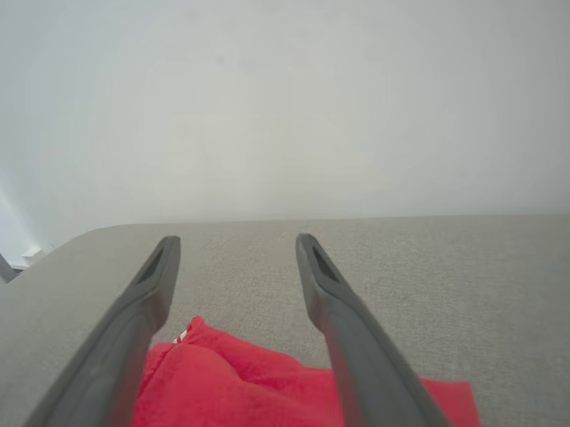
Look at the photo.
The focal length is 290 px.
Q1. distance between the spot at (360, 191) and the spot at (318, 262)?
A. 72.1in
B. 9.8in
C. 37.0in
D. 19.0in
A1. D

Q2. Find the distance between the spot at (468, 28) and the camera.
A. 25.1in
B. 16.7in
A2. B

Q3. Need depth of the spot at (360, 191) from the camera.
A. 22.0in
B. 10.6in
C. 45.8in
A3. A

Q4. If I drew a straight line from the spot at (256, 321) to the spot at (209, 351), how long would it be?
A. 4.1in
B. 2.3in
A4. B

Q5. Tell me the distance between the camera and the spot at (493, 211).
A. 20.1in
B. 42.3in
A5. A

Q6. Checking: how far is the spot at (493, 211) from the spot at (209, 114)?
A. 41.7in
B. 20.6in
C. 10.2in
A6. B

